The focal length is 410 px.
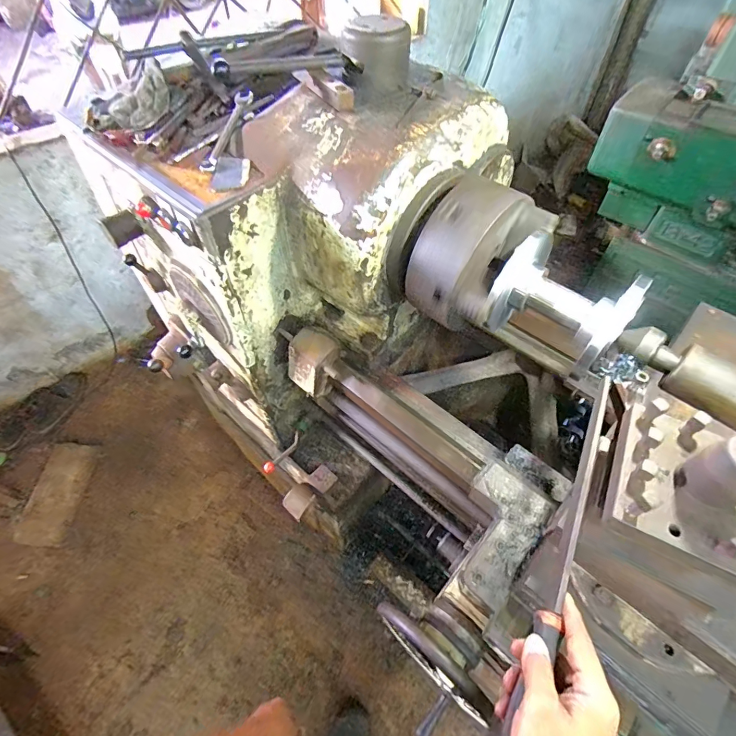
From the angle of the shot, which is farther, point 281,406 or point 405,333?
point 281,406

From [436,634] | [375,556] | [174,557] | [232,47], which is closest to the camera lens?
[436,634]

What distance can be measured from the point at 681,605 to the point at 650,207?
1696mm

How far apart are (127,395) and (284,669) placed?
1.257m

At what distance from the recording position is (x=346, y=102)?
1.975 feet

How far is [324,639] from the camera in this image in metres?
1.297

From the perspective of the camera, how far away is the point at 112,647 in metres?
1.324

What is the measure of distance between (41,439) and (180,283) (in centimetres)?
149.2

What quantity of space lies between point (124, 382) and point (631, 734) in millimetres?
1977

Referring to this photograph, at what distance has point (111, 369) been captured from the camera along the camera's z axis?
187.5 cm

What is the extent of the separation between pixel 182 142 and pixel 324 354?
41.9 centimetres

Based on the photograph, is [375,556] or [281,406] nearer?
[281,406]

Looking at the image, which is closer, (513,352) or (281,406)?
(513,352)

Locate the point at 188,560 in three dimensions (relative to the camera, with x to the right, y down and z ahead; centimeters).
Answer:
(-63.4, 68.2, 146.6)

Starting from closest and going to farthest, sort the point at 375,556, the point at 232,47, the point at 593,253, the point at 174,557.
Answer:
the point at 232,47
the point at 375,556
the point at 174,557
the point at 593,253

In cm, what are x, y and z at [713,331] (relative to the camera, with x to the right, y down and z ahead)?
(62.9, -6.7, 75.3)

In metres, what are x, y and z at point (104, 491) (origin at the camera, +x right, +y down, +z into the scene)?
(-1.046, 0.490, 1.643)

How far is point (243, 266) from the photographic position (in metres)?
0.664

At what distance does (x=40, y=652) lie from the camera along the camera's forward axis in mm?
1328

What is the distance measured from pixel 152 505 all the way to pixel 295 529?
22.66 inches

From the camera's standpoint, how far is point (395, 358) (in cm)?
91.8

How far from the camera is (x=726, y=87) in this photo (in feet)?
4.479

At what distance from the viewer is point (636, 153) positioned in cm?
149.6
